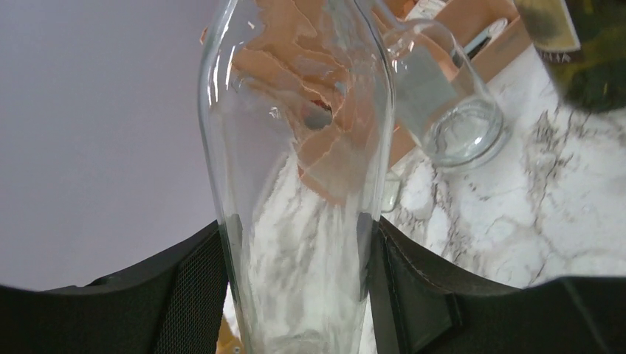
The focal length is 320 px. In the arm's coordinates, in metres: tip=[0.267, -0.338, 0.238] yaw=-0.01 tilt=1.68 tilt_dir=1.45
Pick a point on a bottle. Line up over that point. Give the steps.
Bottle: at (574, 27)
Where the gripper would land: (494, 351)
Offset right in the image ≈ 0.175 m
Offset up in the image ≈ 0.147 m
Image right, in the arm's axes = (cos(yaw), sin(yaw)) = (cos(-0.01), sin(-0.01)) = (1.000, -0.010)
Image up, in the arm's axes = (-sin(yaw), cos(yaw)) = (0.010, 1.000)
Move = offset right * image right + offset up * image up = 0.175 * (1.000, -0.010) + 0.147 * (0.010, 1.000) = (0.176, 0.145) m
Target = tip + move = (0.267, -0.338) + (0.176, 0.145) = (0.443, -0.193) m
Distance to move = sqrt(0.176^2 + 0.145^2) = 0.228 m
Already lined up (within 0.02 m)? 0.228 >= 0.02, so no
